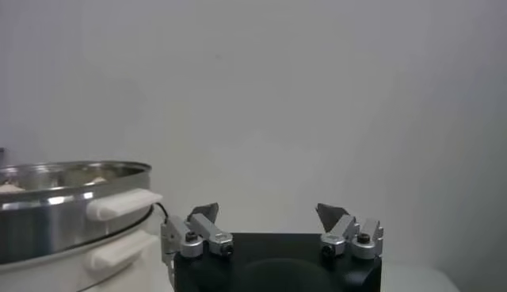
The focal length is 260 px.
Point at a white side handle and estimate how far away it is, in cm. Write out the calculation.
Position in the image: (123, 203)
Endpoints: (87, 214), (159, 194)
Apparent size = √((159 - 87)² + (214 - 194)²) = 75 px
Physical size ≈ 9.1 cm
Depth = focal length · physical size / apparent size = 260 · 9.1 / 75 = 31.5 cm
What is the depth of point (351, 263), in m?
0.142
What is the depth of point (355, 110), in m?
0.543
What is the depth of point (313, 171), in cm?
57.6
